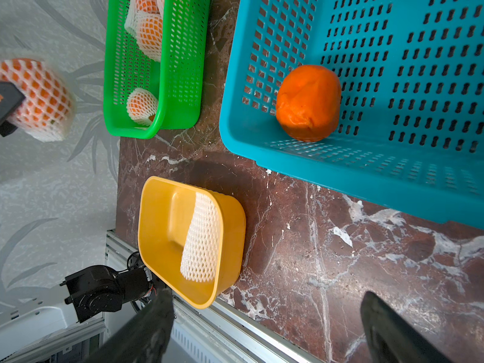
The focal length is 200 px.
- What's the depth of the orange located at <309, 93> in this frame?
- 19.7 centimeters
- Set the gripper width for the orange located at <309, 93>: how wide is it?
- 6.4 centimeters
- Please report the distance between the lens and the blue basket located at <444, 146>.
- 19.1 centimeters
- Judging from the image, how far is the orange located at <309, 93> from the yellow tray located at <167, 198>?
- 36.3 centimeters
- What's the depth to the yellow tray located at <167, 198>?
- 43.6 centimeters
